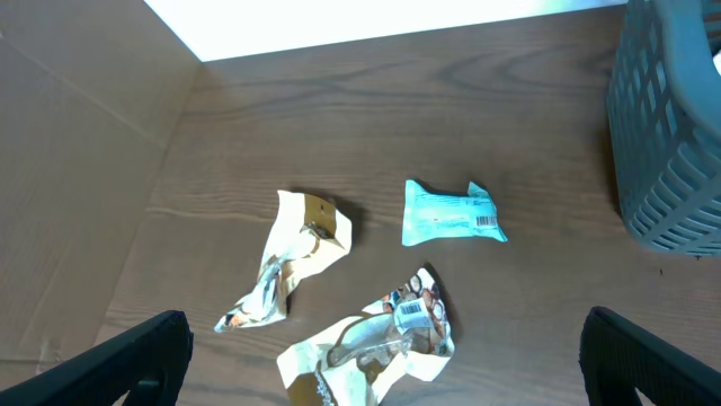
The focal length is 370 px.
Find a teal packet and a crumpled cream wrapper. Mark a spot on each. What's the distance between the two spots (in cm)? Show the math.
Teal packet: at (452, 214), depth ≈ 43.7 cm
Crumpled cream wrapper: at (295, 258), depth ≈ 47.9 cm
Offset in the image plane ≈ 20.3 cm
Depth offset = 47.9 - 43.7 = 4.2 cm
Total distance = √(offset in the image plane² + depth offset²) = √(20.3² + 4.2²) = 20.7 cm
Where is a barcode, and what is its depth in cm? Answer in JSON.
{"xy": [414, 309], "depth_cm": 43.9}
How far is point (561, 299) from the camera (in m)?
0.403
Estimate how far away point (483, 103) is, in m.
0.528
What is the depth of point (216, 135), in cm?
68.1
